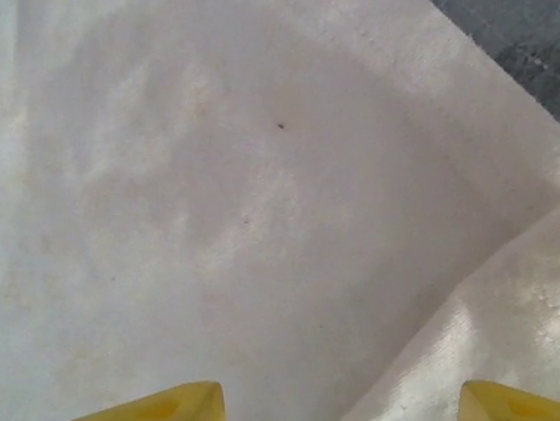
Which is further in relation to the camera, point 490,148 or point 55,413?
point 55,413

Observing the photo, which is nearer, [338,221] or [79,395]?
[338,221]

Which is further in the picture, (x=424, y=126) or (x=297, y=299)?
(x=297, y=299)

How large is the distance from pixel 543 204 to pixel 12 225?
143mm

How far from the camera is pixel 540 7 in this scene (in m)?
0.10

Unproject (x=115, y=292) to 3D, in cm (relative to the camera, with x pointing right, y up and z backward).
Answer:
(-4.4, -2.2, -15.7)

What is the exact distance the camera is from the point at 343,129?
0.399 feet

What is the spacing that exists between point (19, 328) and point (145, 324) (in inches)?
1.82

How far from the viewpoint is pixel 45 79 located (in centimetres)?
15.3

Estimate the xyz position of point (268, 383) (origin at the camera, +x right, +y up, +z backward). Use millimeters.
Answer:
(-3, -43, -142)

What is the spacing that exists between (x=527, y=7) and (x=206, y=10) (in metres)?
0.07

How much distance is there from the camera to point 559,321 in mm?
110

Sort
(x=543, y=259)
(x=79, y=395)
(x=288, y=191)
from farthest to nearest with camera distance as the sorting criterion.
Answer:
(x=79, y=395), (x=288, y=191), (x=543, y=259)

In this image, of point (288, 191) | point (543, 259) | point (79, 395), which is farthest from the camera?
point (79, 395)

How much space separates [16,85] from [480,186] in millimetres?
125

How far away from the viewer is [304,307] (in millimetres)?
134

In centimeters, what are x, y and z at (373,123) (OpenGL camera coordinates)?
(2.0, 1.9, -11.9)

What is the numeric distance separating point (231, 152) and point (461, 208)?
5.5cm

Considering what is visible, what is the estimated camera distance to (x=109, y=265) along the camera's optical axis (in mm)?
156

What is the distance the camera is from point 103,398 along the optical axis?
0.17m

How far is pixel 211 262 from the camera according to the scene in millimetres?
142

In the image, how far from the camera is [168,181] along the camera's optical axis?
0.470 feet

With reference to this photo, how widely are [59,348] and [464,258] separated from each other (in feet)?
0.39
